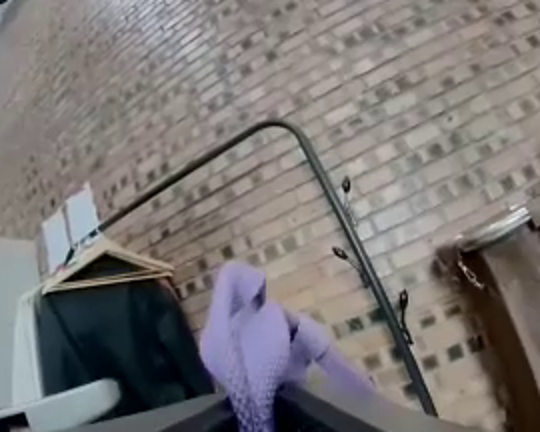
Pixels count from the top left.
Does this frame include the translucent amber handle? No
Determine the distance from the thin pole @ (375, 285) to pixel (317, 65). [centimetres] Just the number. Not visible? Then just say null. 79.5
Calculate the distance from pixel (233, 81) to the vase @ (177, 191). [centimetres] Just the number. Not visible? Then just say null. null
